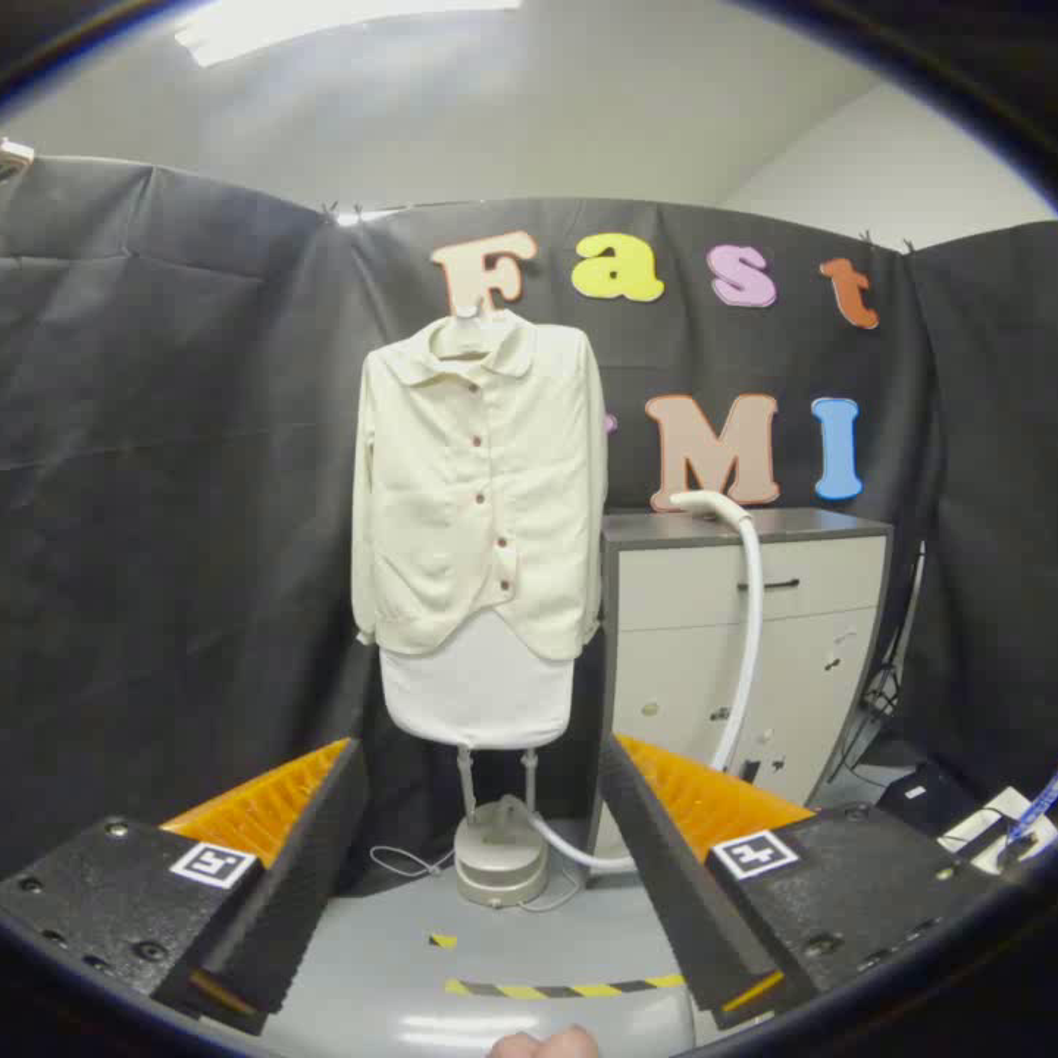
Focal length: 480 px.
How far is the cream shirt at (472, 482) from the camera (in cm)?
80.3
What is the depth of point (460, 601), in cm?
76.5
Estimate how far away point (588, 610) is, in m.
0.759
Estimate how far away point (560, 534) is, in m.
0.745
